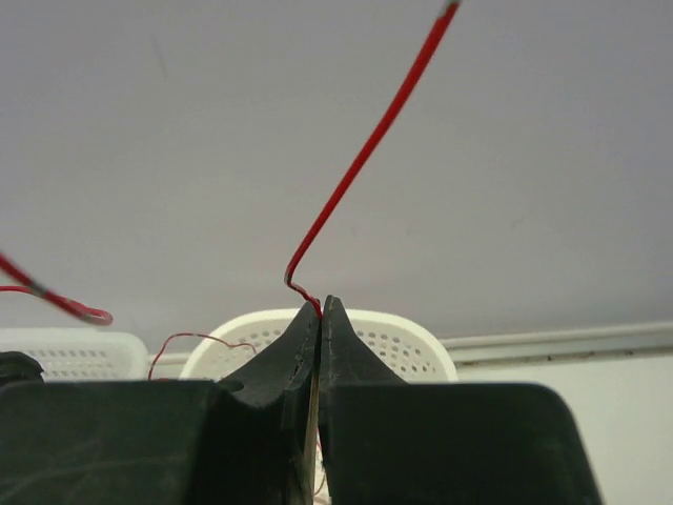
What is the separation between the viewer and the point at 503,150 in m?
0.291

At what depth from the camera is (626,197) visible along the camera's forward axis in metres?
0.321

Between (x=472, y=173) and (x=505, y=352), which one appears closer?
(x=472, y=173)

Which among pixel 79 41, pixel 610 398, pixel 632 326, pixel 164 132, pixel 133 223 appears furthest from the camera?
pixel 632 326

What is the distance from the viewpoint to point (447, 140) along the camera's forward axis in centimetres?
28.6

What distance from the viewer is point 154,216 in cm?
33.4

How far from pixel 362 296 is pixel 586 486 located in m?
0.383

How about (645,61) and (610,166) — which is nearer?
(645,61)

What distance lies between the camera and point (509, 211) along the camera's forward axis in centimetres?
33.3

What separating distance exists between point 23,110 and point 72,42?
0.066 meters

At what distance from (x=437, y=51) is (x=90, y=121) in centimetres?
22.7

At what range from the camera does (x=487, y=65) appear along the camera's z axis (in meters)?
0.248

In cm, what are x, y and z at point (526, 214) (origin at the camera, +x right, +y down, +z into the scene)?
(15.2, -3.3, 33.4)

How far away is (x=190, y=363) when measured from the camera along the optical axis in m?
0.366

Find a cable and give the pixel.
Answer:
[358,168]

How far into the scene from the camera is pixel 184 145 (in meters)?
0.287

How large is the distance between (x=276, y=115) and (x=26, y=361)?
0.192m

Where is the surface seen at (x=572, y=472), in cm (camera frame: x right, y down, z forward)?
(1.7, 1.6, 3.0)
